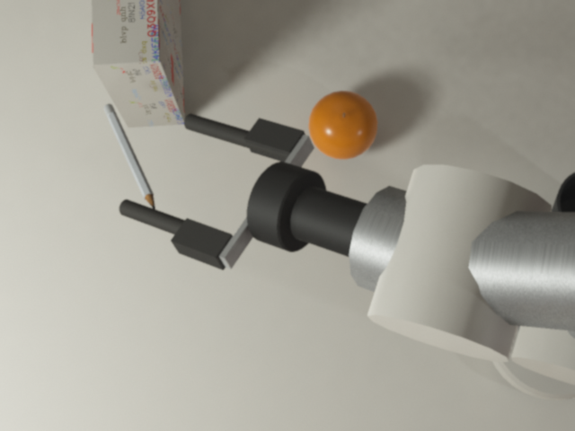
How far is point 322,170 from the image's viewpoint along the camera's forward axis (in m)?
1.246

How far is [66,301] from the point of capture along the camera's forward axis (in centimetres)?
122.5

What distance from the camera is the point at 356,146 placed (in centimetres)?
119.8

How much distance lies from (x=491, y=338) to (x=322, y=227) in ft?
0.537

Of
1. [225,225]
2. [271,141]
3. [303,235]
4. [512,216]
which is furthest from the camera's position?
[225,225]

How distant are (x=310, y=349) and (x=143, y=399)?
0.177 meters

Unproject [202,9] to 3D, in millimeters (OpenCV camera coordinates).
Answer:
(-92, -223, 1283)

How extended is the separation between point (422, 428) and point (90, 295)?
1.198ft

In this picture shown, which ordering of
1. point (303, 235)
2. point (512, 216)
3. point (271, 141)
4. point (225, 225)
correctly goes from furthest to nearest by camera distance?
point (225, 225), point (271, 141), point (303, 235), point (512, 216)

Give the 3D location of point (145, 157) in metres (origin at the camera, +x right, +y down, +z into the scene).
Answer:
(-0.150, -0.061, 1.253)

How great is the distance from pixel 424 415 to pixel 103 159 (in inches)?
16.75

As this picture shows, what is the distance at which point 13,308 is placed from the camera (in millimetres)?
1225

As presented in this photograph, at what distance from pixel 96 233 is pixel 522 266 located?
1.891 feet

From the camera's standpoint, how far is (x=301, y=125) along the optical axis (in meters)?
1.256

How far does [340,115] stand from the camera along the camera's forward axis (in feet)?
3.903

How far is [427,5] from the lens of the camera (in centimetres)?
127.9

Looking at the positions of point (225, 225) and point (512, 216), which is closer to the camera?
point (512, 216)

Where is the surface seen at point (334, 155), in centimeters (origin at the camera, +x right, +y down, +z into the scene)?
(4.8, -6.1, 120.9)

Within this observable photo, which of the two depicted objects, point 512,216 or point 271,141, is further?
point 271,141

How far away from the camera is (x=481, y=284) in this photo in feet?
2.644

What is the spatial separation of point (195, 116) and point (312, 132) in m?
0.206

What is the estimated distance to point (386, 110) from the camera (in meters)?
1.257
